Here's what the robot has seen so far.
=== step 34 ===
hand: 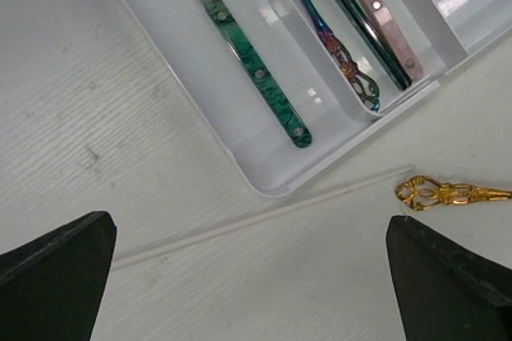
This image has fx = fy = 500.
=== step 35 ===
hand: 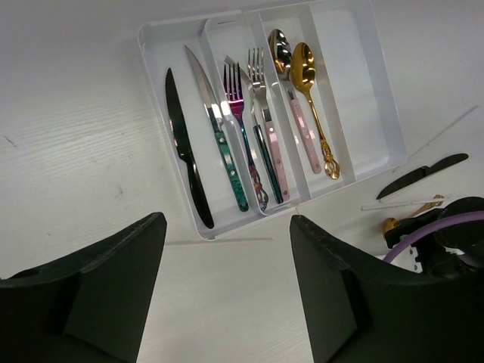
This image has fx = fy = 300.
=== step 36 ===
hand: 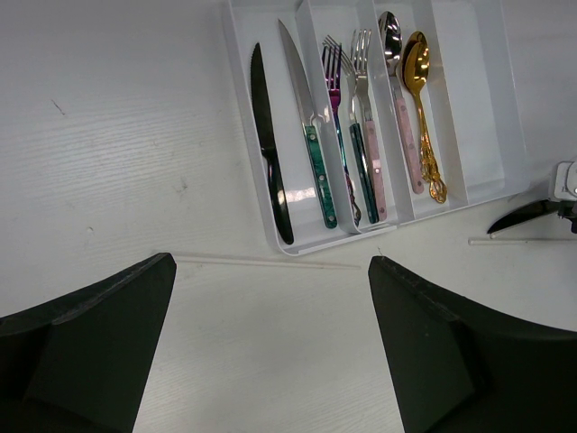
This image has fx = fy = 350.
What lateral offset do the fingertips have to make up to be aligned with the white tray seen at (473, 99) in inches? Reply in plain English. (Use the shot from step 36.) Close to 10.0 inches right.
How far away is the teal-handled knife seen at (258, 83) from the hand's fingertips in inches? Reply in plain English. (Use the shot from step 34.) 7.6 inches away.
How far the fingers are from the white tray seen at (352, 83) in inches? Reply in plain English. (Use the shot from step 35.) The gap is 16.0 inches.
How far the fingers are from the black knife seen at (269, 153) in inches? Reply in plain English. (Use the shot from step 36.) About 9.5 inches.
